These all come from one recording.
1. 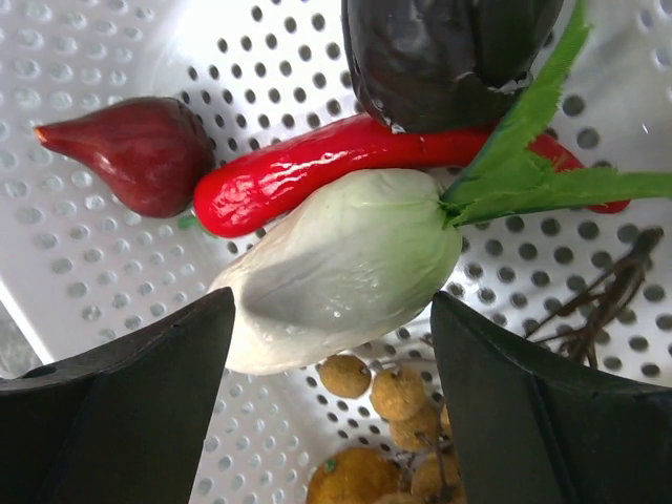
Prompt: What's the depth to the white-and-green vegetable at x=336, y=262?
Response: 0.128 m

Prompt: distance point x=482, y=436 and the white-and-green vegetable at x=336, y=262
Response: 0.062 m

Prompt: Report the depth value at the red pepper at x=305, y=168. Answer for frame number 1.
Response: 0.152 m

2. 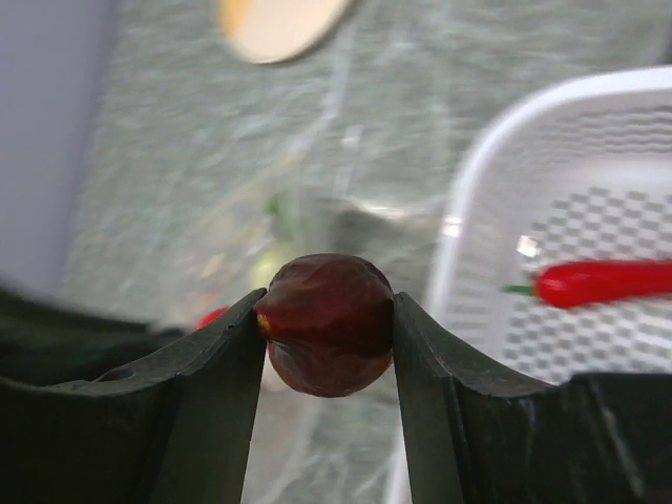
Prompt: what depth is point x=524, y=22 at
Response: 0.320 m

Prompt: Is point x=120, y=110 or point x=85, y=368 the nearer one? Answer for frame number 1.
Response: point x=85, y=368

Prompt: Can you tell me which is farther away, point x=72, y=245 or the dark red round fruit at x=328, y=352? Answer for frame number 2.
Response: point x=72, y=245

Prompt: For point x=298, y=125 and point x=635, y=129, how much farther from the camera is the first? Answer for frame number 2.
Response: 0.199 m

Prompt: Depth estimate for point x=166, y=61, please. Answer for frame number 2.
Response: 0.574 m

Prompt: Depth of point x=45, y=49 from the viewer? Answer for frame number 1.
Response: 0.155 m

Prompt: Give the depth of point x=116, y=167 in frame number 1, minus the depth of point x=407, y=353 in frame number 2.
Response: 0.051 m

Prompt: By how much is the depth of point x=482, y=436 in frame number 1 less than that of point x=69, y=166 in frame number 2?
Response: 0.591 m

